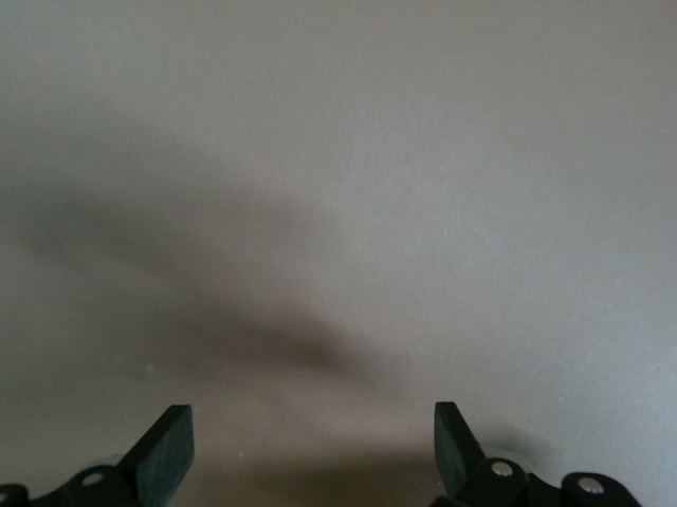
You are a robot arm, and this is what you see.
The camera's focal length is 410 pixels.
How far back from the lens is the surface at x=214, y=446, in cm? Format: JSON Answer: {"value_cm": 20.7}
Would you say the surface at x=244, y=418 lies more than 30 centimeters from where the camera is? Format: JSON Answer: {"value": false}
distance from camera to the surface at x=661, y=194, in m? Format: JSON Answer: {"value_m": 0.214}
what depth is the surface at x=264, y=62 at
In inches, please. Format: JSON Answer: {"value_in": 7.1}
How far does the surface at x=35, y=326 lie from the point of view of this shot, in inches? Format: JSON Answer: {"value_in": 7.4}
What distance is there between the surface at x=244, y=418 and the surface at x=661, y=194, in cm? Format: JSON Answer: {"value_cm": 24.6}
